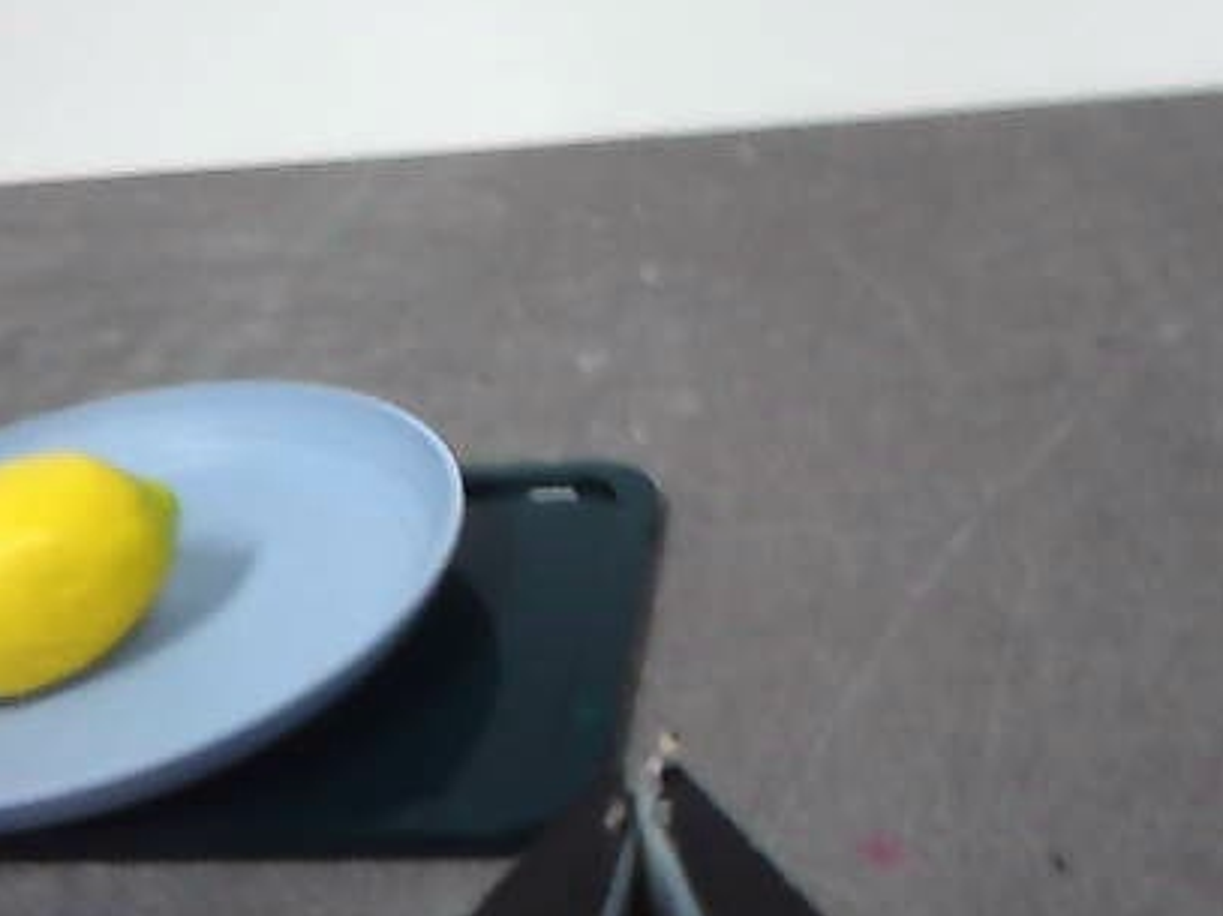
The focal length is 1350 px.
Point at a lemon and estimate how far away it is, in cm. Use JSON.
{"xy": [22, 572], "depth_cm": 33.5}
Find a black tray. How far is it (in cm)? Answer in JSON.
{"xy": [527, 662], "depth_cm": 36.1}
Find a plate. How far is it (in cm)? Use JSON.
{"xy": [301, 527], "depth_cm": 41.0}
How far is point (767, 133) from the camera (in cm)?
73.1
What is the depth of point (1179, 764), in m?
0.312
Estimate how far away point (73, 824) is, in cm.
32.9
